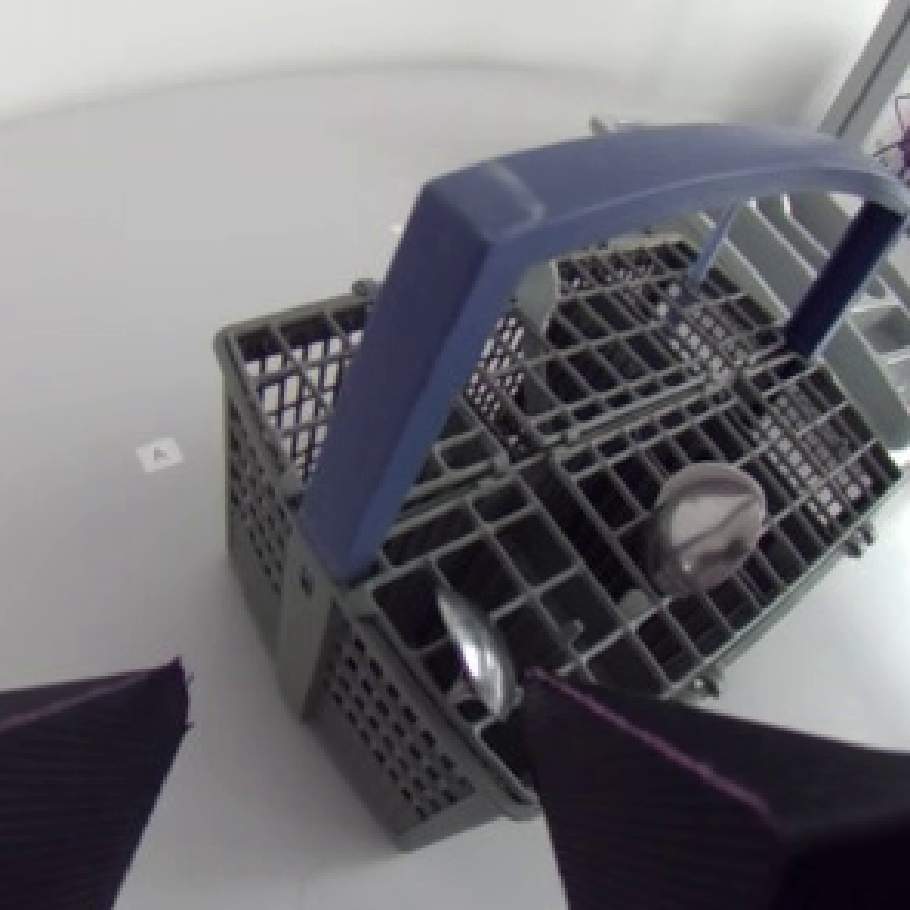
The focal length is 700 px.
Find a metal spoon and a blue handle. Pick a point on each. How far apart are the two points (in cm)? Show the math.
Metal spoon: at (473, 633), depth ≈ 12.8 cm
Blue handle: at (569, 195), depth ≈ 9.1 cm
Offset across the image ≈ 6.9 cm
Depth offset = 12.8 - 9.1 = 3.7 cm
Total distance = sqrt(offset across the image^2 + depth offset^2) = sqrt(6.9^2 + 3.7^2) = 7.8 cm
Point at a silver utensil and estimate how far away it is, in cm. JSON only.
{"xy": [707, 525], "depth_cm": 15.9}
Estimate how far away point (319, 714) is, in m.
0.226
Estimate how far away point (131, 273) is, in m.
0.365
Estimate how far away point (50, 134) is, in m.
0.439
